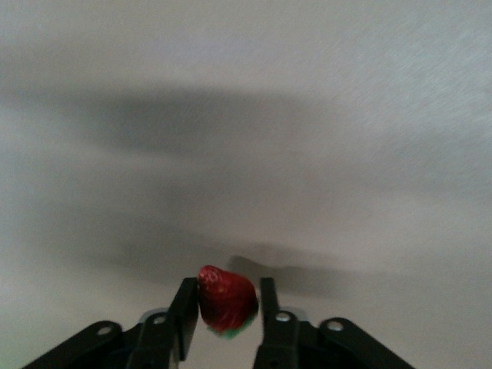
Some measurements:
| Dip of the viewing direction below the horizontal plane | 69° |
